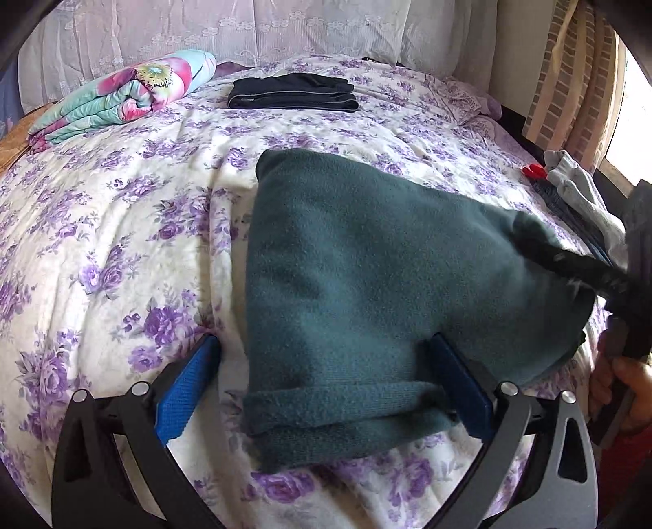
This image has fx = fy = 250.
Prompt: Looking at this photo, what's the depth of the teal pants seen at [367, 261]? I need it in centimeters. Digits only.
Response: 11.7

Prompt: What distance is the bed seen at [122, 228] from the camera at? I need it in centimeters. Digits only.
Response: 13.6

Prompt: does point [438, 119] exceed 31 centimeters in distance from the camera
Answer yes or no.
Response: Yes

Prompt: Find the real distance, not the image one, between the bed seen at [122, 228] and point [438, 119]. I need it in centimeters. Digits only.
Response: 76.3

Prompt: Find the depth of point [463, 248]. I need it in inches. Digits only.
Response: 5.2

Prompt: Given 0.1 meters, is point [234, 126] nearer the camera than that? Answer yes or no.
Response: No

